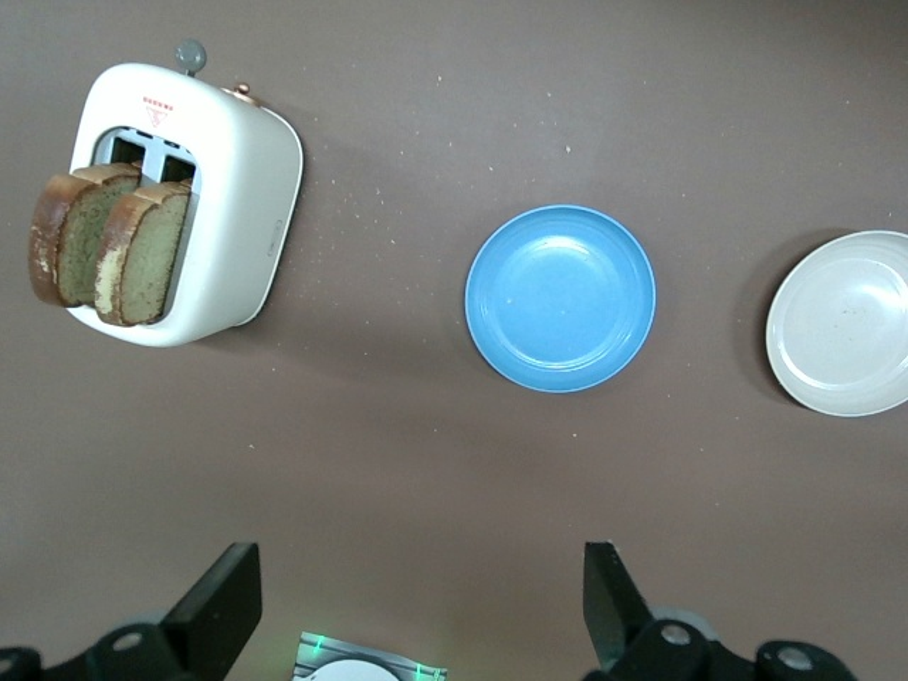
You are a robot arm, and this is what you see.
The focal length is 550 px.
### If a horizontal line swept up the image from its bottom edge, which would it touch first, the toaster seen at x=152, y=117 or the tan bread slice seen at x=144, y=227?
The tan bread slice.

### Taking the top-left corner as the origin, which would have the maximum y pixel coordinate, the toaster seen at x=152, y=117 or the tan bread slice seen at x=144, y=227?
The tan bread slice.

